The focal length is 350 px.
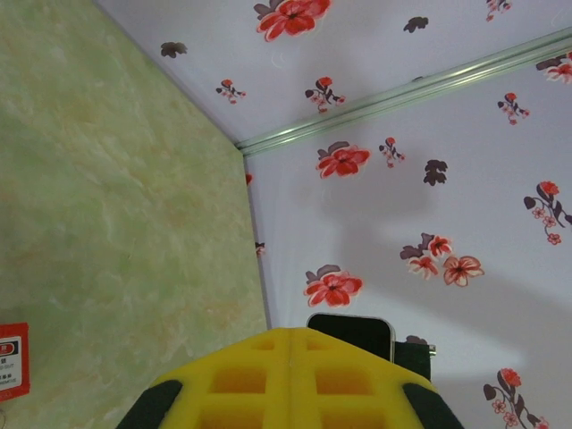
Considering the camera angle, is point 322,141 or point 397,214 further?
point 322,141

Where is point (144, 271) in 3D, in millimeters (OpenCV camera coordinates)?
(-158, 63, 389)

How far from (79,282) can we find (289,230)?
0.505 m

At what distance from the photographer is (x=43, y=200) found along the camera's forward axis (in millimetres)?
292

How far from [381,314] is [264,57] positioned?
1.695ft

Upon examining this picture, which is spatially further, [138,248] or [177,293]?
[177,293]

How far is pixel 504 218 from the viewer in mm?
650

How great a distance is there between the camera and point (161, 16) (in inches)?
19.82

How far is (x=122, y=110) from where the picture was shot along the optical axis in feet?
1.405

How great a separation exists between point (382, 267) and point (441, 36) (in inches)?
17.53

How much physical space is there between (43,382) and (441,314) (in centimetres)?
60.3

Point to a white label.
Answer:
(10,359)

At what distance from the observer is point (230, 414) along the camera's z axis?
61 millimetres

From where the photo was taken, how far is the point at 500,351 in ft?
1.954

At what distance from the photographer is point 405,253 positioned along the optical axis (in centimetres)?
68.6

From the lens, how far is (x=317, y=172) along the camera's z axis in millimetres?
789

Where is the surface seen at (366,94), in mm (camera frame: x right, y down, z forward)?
(175, -260, 759)

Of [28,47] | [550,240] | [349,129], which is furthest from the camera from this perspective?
[349,129]
